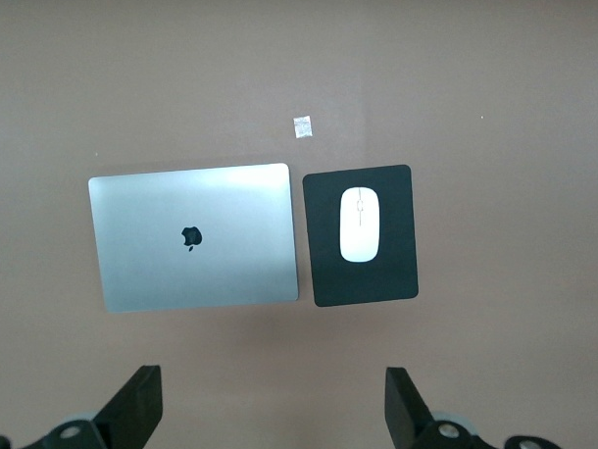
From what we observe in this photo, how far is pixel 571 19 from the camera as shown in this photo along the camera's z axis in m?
0.545

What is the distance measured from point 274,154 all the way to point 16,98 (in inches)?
15.56

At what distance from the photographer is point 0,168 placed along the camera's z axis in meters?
0.577

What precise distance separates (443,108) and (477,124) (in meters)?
0.057

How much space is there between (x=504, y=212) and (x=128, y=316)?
1.996 ft

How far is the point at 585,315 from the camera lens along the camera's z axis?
59.4cm

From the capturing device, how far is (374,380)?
1.998 ft

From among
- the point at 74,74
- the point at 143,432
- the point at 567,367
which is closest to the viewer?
the point at 143,432

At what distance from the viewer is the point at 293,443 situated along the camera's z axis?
62.3 cm

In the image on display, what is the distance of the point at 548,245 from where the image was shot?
0.582 meters

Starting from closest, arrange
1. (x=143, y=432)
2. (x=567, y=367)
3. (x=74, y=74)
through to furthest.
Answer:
(x=143, y=432), (x=74, y=74), (x=567, y=367)

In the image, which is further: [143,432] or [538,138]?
[538,138]

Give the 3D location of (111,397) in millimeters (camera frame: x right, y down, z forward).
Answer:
(-310, 286, 617)

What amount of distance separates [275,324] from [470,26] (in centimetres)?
52.8

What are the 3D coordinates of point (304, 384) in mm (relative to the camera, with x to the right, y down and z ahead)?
(9, 261, 611)

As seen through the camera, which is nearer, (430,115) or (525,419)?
(430,115)

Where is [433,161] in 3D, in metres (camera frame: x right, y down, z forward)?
(0.202, -0.095, 0.569)

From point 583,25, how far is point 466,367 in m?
0.534

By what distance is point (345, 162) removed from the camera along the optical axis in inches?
22.49

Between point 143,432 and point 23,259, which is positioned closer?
point 143,432

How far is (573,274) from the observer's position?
58.6 centimetres

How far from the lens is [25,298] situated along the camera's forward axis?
600 millimetres

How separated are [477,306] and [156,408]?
0.565 meters
